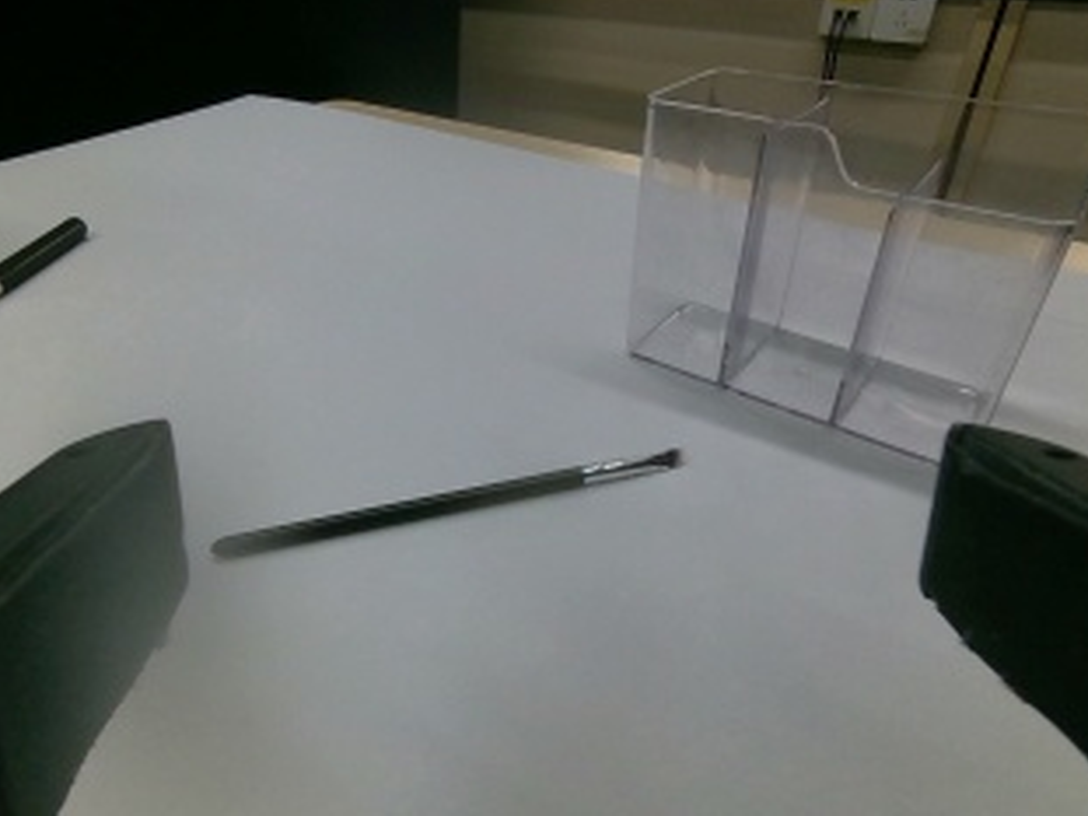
| the organizer width estimate | 12 cm |
| camera range to the thin brush at (327, 527) | 23 cm |
| 3D distance between the organizer at (862, 211) and the thin brush at (327, 527) | 19 cm |
